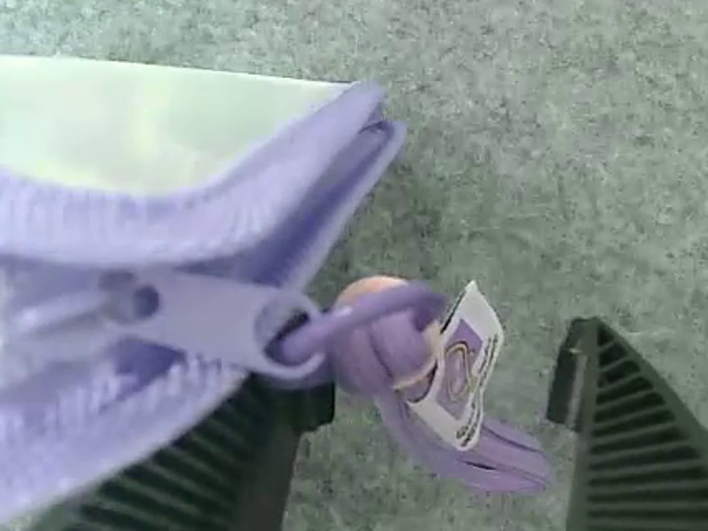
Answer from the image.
[INFO] the surface at 636,138 distance to camera: 25.3 cm
[INFO] the surface at 520,336 distance to camera: 23.5 cm
[INFO] the surface at 498,381 vs the surface at 674,445 depth delta: 13.4 cm
